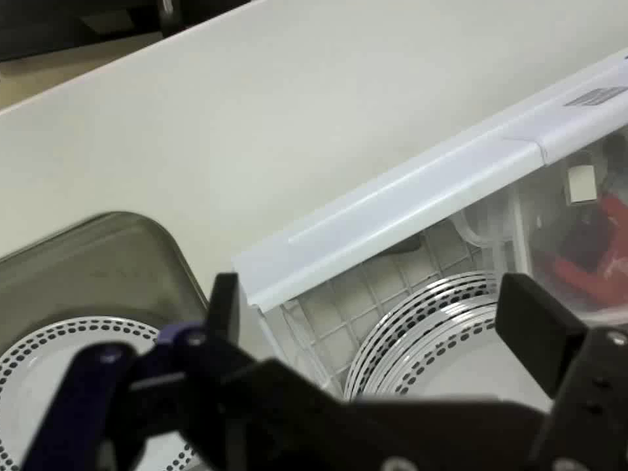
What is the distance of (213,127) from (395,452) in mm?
362

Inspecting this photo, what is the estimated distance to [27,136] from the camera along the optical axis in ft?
1.204

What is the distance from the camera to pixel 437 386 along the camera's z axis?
1.424ft

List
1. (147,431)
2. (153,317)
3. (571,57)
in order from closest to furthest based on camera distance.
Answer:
1. (147,431)
2. (571,57)
3. (153,317)

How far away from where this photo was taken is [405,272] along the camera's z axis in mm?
473

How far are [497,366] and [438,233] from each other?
13.2cm

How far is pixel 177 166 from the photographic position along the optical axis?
1.310ft

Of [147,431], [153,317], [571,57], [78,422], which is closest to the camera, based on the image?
[78,422]

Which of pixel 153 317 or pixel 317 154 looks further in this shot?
pixel 153 317

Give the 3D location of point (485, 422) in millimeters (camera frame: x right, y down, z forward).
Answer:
(32, 35, 92)

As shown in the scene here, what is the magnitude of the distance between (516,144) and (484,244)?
118 millimetres

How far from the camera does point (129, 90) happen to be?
0.377 m

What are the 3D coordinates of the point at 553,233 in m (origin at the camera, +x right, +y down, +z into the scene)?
(0.210, -0.002, 0.442)

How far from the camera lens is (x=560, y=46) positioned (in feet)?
1.523

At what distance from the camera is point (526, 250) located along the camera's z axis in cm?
43.2

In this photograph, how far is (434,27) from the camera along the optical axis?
0.429 metres

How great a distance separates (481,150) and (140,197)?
0.900 feet

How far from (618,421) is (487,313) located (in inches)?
14.24

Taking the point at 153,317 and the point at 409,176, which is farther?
the point at 153,317

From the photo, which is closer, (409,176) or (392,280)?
(409,176)

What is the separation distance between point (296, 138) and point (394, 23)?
0.128 meters

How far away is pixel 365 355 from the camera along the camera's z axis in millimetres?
450

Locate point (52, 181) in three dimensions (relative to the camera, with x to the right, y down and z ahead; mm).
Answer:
(-214, -44, 379)
